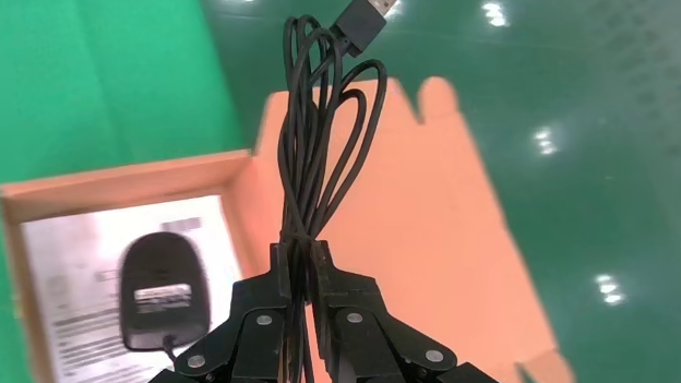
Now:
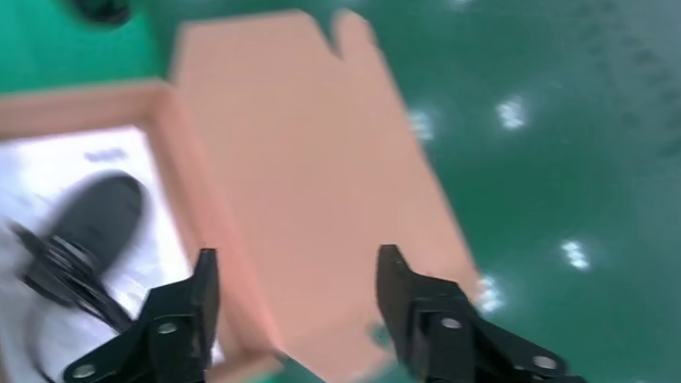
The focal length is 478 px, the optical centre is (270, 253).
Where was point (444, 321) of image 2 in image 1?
on the gripper
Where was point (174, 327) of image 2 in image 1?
on the gripper
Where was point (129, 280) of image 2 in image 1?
hidden
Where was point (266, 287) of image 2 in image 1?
out of view
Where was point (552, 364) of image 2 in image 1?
on the gripper
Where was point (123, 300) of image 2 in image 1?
out of view
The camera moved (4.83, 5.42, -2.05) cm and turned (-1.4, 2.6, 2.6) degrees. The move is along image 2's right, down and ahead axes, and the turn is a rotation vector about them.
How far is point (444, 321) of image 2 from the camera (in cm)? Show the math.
Same point in image 1: it moves with the camera, so can't triangulate
Depth by eye ≈ 11.4 cm
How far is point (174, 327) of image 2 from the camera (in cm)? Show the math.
Same point in image 1: it moves with the camera, so can't triangulate
Depth by eye ≈ 11.2 cm
